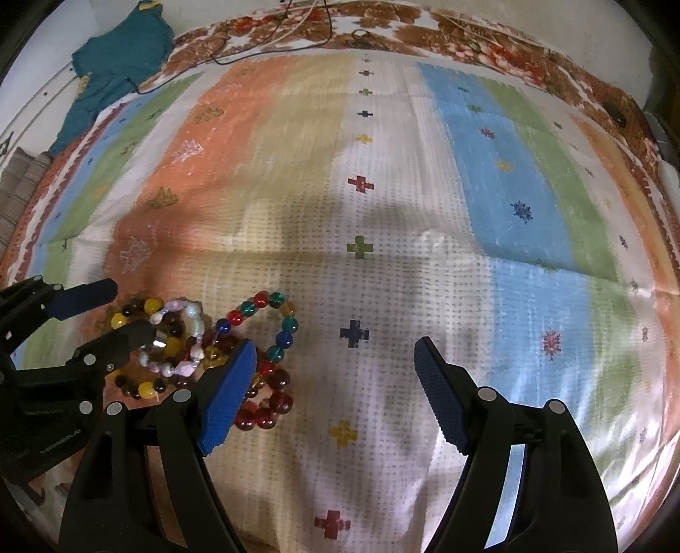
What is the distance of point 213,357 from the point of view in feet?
0.44

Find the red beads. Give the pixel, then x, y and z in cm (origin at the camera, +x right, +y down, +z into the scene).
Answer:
[272,403], at (-3.7, 7.0, 13.0)

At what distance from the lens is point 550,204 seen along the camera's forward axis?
18.4cm

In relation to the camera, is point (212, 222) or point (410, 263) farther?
point (212, 222)

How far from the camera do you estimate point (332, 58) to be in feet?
1.02

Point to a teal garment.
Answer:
[118, 55]

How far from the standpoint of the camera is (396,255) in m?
0.16

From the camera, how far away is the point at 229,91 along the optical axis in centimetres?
27.3

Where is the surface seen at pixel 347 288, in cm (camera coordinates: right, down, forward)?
(0.5, 0.6, 15.4)

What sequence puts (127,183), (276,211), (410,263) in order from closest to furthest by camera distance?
(410,263)
(276,211)
(127,183)

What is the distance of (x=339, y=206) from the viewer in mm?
179

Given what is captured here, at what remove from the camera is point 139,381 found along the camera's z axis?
0.13 metres

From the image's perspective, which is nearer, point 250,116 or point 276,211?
point 276,211

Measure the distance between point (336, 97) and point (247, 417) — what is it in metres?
0.32

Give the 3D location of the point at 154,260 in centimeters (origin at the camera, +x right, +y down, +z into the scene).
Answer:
(-14.8, -1.4, 17.1)

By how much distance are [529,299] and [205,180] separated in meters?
0.28

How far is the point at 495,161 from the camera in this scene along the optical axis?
0.20 meters

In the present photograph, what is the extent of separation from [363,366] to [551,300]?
14.4cm

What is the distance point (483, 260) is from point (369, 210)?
84 millimetres
